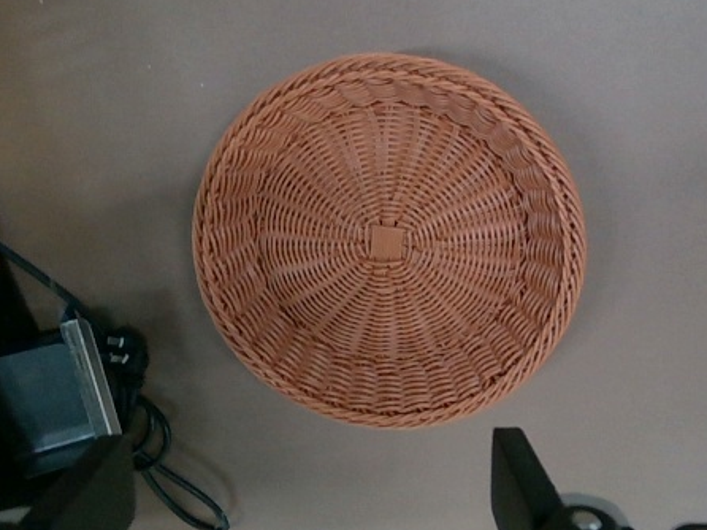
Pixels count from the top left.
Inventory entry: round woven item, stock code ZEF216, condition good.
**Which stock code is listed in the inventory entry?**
ZEF216

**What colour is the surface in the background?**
Grey

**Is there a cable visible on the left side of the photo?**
Yes, there is.

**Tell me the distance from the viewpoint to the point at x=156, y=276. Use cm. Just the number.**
55.1

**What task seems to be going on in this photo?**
A robot or hand-held gripper seems to be positioned over an empty woven basket, perhaps to pick something up or place something in it.

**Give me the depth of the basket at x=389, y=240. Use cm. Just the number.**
49.8

